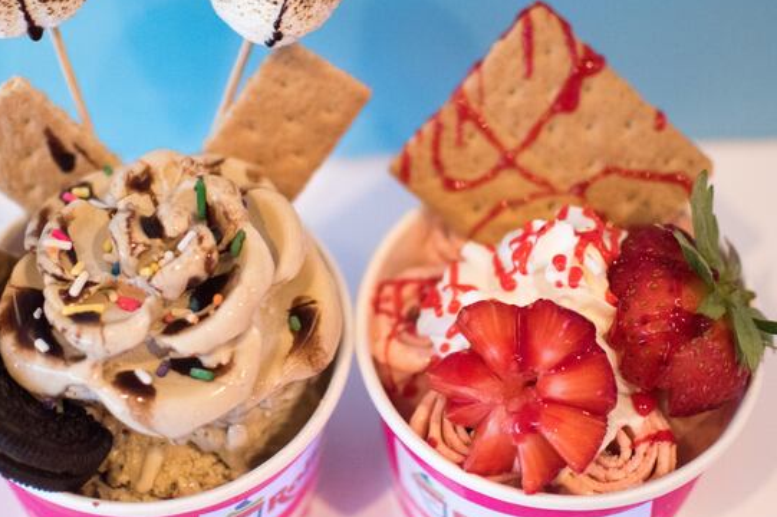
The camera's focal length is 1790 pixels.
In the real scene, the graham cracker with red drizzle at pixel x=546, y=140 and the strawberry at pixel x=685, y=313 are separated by 7 cm, point to point.
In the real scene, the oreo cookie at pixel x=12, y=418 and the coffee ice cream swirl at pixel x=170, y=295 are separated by 4 cm, point to point.
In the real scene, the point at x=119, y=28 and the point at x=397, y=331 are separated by 11 cm, point to point.
